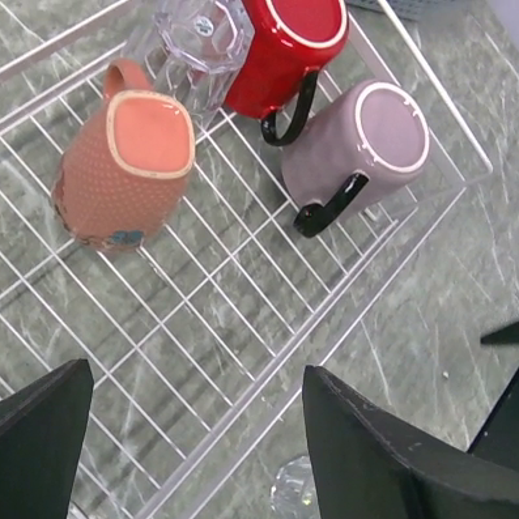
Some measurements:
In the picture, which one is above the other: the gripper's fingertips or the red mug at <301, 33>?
the red mug at <301, 33>

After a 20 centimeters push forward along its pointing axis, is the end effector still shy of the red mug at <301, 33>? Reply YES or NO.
YES

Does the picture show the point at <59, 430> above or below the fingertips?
below

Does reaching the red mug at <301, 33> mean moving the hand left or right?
right

